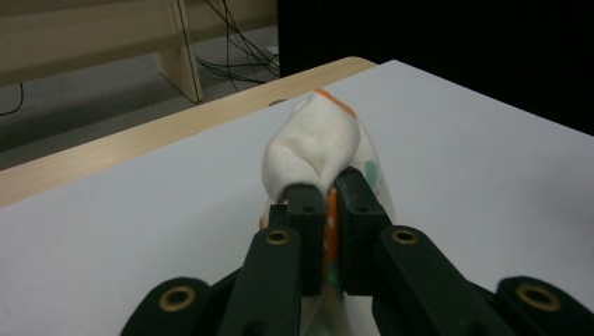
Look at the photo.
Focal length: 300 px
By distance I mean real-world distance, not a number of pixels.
How distant is the spot at [541, 217] from the spot at [336, 112]?
roughly 280 millimetres
Which one's nearer, the spot at [192, 168] or the spot at [336, 112]?
the spot at [336, 112]
quick q: the spot at [541, 217] farther from cam than the spot at [76, 115]?
no
How far is the spot at [118, 21] from where the picture was taken?
roughly 1346 millimetres
